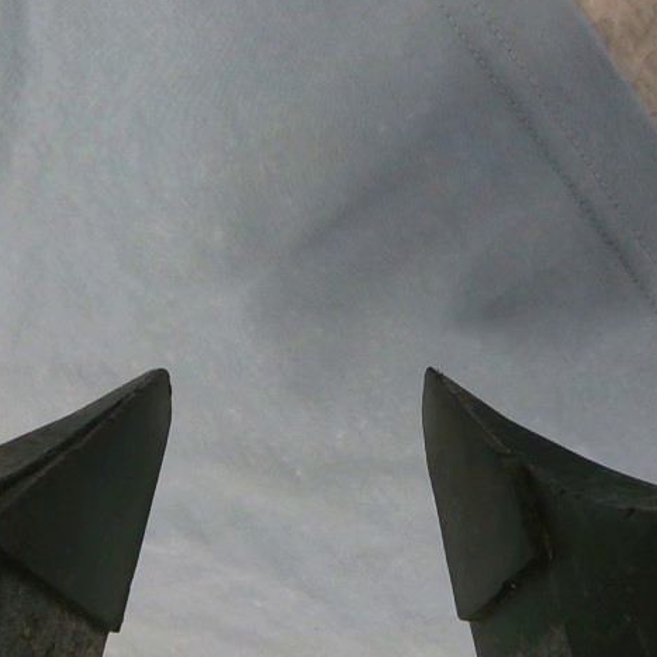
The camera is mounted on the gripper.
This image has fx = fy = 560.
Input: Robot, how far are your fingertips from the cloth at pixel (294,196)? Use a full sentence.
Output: From the end effector fingertips to the cloth at pixel (294,196) it is 5.6 centimetres.
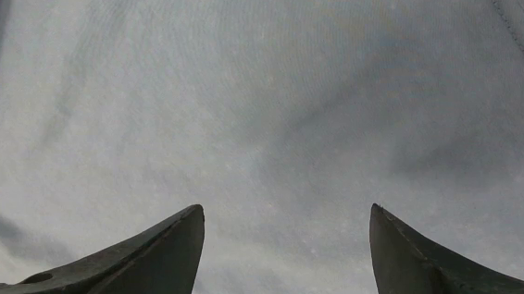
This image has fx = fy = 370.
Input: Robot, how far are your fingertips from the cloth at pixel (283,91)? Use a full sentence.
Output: From the end effector fingertips to the cloth it is 5.6 centimetres.
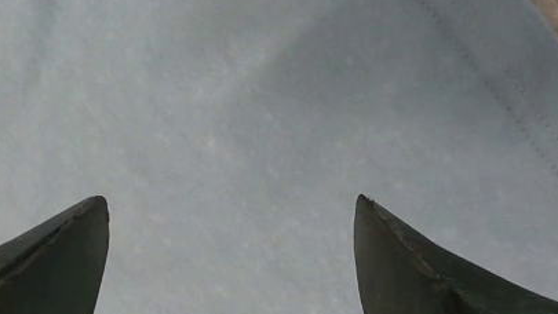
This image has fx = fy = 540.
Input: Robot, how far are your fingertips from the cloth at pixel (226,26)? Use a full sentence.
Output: From the end effector fingertips to the cloth at pixel (226,26) it is 7.0 centimetres.
